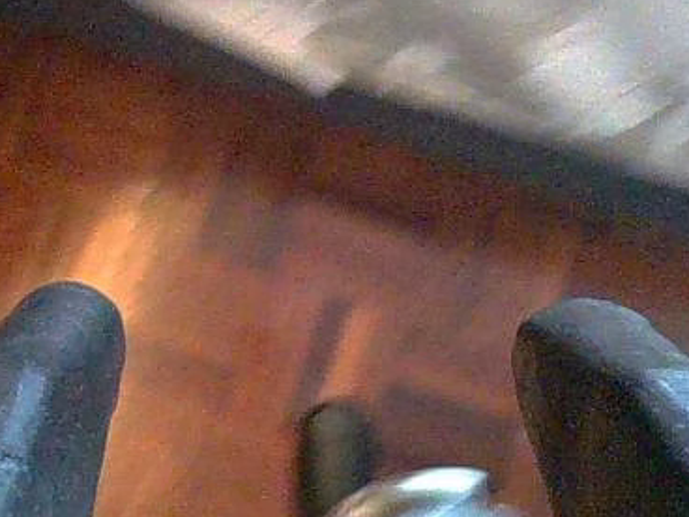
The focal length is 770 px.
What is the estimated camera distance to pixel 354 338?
0.68m

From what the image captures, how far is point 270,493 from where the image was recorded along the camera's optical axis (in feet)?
2.12

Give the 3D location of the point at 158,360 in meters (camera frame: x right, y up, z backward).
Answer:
(-0.167, -0.091, -0.658)

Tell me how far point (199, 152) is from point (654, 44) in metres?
0.42

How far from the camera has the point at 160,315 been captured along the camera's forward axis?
0.66 metres

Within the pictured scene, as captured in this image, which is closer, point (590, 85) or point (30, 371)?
point (30, 371)

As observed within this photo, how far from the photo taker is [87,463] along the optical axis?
0.08m

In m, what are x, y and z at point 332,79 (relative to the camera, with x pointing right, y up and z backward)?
(-0.010, 0.114, -0.492)

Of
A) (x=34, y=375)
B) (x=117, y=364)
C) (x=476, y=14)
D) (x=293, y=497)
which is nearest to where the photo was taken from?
(x=34, y=375)

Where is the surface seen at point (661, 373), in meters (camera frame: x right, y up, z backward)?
(0.031, -0.012, -0.078)

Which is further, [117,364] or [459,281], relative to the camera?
[459,281]

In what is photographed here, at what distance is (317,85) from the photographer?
504mm

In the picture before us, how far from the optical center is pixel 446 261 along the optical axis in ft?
2.29

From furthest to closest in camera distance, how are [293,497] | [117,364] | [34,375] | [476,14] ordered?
[293,497], [476,14], [117,364], [34,375]

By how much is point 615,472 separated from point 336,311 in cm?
60.2

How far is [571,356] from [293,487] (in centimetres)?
59.6

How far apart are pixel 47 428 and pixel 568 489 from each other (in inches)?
2.36

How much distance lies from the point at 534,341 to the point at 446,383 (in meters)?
0.59

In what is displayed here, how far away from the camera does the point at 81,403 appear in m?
0.07

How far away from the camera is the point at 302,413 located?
66.1 centimetres

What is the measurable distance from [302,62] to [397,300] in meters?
0.28

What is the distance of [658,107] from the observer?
0.43 meters

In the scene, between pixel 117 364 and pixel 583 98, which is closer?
pixel 117 364
